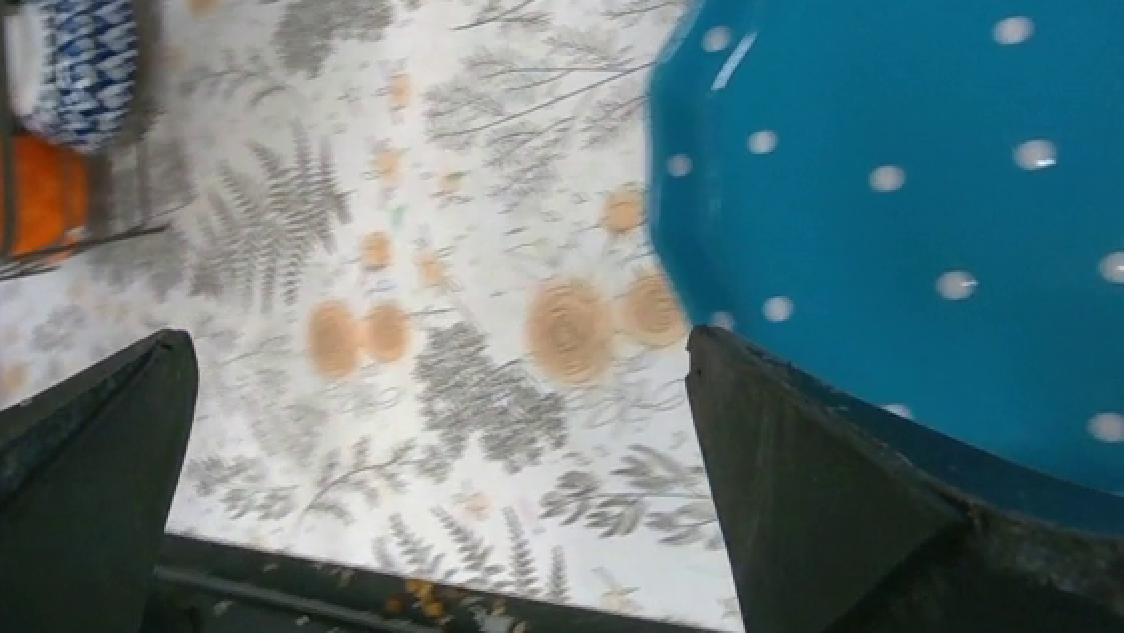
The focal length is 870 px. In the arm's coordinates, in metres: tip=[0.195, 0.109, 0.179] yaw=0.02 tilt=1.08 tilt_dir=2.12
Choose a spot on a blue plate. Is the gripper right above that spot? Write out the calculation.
Blue plate: pixel (990, 109)
Going straight down, the gripper lands at: (790, 292)
Gap right in the picture ≈ 0.052 m
Gap up in the picture ≈ 0.050 m
Picture right, in the arm's axes = (cos(yaw), sin(yaw)) = (cos(0.02), sin(0.02)) = (1.000, 0.020)
Picture up, in the arm's axes = (-sin(yaw), cos(yaw)) = (-0.020, 1.000)
Move = gap right · picture right + gap up · picture up = 0.052 · (1.000, 0.020) + 0.050 · (-0.020, 1.000) = (0.051, 0.051) m
New position = tip + move = (0.195, 0.109) + (0.051, 0.051) = (0.246, 0.160) m
Length of the move = √(0.051² + 0.051²) = 0.072 m
Lined up (within 0.02 m)? 0.072 ≥ 0.02, so no
